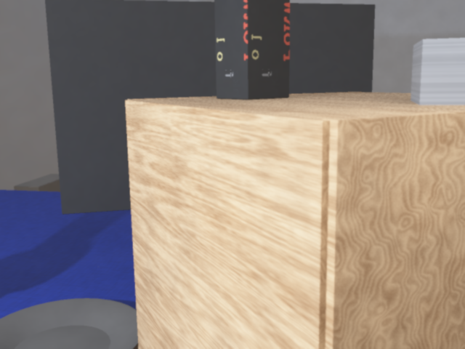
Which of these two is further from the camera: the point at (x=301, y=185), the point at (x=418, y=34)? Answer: The point at (x=418, y=34)
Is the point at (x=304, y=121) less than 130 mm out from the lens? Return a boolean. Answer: False
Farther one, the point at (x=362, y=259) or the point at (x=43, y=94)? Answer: The point at (x=43, y=94)
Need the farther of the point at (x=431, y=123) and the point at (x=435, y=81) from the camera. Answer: The point at (x=435, y=81)
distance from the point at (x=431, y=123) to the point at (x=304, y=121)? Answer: Approx. 57 mm
